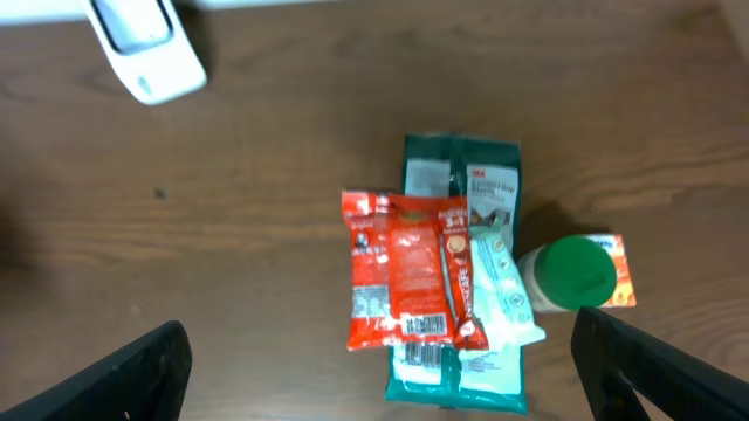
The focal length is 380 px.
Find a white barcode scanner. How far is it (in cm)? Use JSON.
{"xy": [138, 29], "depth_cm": 42.1}
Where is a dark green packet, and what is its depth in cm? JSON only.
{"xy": [457, 164], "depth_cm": 44.5}
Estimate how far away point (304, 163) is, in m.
0.457
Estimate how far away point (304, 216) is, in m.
0.438
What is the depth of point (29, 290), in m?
0.410
